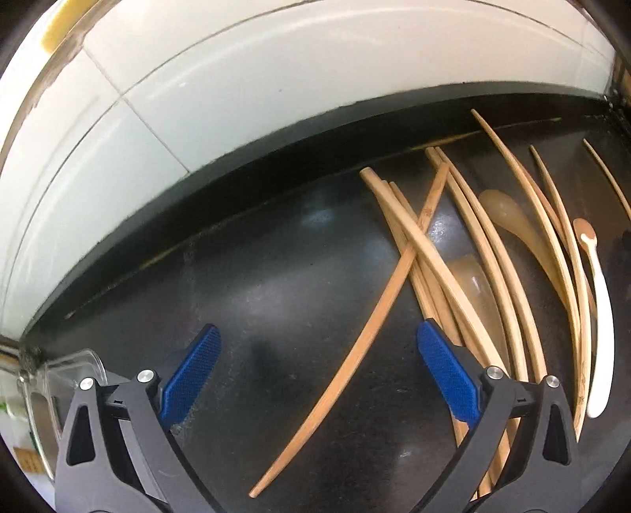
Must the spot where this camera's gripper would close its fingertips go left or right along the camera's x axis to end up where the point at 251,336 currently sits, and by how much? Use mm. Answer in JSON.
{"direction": "left", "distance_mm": 39}

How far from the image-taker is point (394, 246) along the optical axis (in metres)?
0.14

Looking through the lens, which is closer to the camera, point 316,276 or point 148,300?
point 316,276

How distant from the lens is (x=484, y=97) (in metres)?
0.12

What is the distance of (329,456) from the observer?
0.334 ft

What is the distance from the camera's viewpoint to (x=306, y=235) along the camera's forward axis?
0.15 metres

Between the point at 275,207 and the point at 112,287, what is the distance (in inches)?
7.62

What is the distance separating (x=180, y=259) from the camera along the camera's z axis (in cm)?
17.3

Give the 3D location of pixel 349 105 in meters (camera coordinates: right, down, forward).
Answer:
(0.020, -0.088, 0.120)

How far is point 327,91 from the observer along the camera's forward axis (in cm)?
10.8

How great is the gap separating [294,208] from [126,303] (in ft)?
0.59

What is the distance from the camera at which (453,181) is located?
139 millimetres

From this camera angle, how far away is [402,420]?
102mm

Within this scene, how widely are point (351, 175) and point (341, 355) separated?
0.12m

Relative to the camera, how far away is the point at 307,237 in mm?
154

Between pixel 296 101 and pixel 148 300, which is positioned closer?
pixel 296 101

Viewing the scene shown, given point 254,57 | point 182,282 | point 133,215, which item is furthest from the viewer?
point 182,282

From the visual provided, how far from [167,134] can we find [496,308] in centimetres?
20.3

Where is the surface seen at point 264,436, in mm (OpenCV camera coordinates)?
(-30, 107, 113)

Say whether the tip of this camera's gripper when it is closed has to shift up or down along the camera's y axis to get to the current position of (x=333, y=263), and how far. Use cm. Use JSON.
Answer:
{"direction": "up", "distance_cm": 3.1}

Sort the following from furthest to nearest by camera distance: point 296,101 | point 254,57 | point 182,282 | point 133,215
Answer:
point 182,282 → point 133,215 → point 296,101 → point 254,57

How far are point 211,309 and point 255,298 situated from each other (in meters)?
0.03

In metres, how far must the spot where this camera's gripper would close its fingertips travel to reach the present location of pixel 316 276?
0.03

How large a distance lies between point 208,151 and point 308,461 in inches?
7.38

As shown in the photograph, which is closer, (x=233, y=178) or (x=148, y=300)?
(x=233, y=178)

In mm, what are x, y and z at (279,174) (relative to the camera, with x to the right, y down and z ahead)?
(-23, -53, 146)

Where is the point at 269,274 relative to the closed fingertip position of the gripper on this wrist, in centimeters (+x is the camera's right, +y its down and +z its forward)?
(-2.8, -2.4, 2.0)
